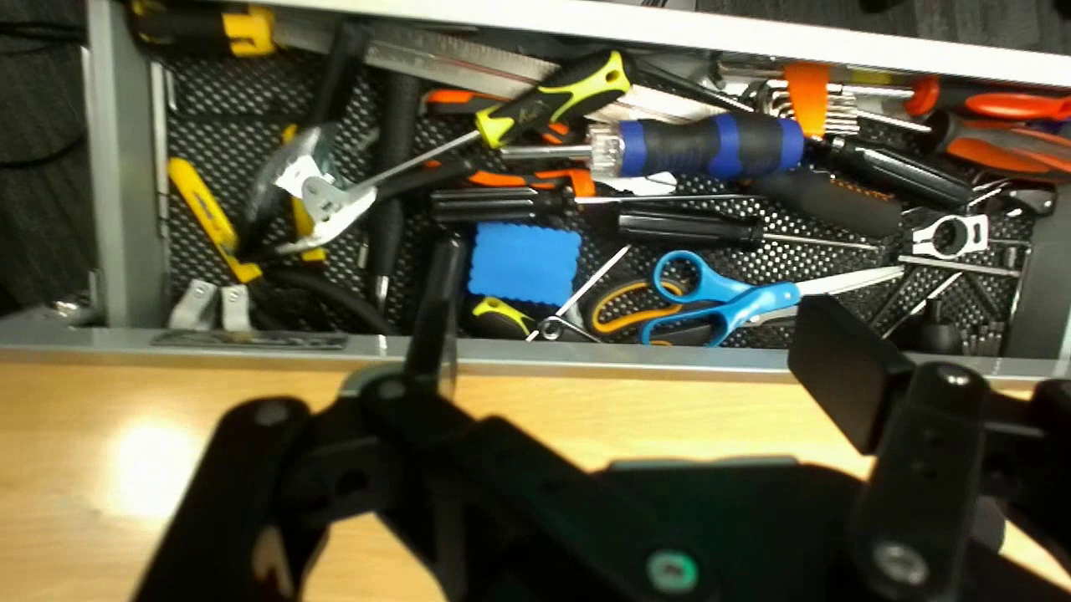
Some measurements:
Guess the length of the yellow-black handle at (589,82). Measure in inches. Digits only.
4.1
I'm curious how wide the yellow-black handle at (589,82) is. Measure in inches. Digits only.
1.1
Give me the range from the camera to the screwdriver at (626,140). Measure in inches. Digits only.
15.5
Estimate depth: the blue block at (525,256). Measure in inches. Digits only.
16.9
